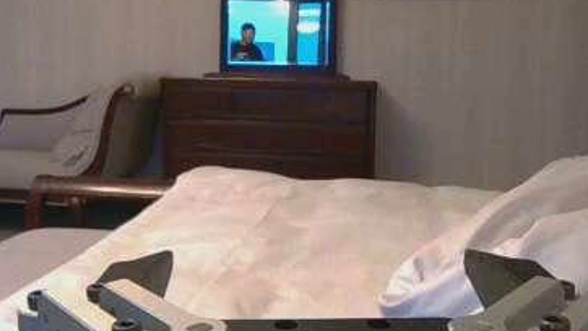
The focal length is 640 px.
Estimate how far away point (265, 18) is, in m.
3.690
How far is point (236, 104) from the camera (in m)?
3.301
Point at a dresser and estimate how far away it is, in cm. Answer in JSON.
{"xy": [306, 128], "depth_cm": 326.7}
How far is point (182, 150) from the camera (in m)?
3.356
